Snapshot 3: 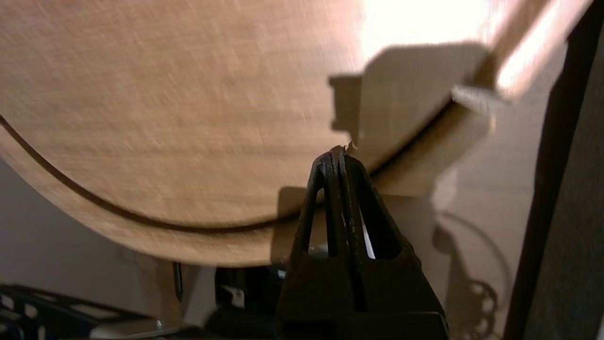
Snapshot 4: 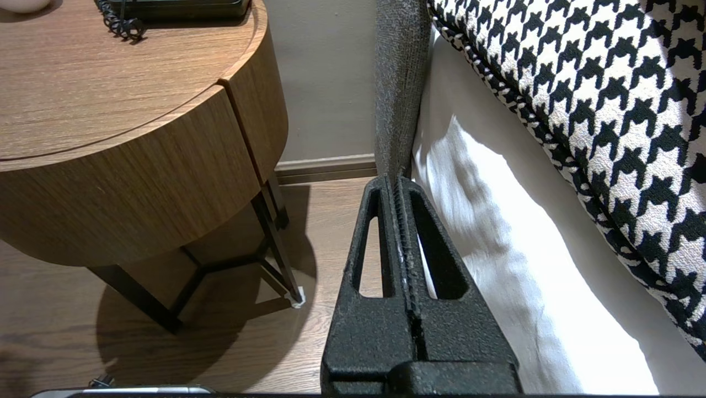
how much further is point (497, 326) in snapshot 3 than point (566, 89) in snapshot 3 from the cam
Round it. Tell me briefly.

Point (497, 326) in snapshot 3 is 6 inches farther back.

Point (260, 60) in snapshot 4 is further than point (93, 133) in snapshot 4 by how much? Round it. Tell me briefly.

Just about 4 inches.

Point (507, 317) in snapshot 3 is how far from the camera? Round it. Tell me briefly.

About 26 inches.

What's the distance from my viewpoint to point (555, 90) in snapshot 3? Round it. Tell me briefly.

21 inches, roughly.

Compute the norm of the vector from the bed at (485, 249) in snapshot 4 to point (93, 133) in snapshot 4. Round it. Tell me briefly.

Straight line: 15 inches.

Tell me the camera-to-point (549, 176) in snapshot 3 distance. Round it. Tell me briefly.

It's 23 inches away.

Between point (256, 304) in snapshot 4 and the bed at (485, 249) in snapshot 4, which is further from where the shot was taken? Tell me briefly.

Point (256, 304) in snapshot 4, by depth.

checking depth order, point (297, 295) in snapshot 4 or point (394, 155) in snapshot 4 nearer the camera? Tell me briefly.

That's point (394, 155) in snapshot 4.

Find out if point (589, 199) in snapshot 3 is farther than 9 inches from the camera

Yes.

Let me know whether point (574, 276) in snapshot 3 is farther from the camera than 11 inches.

Yes.

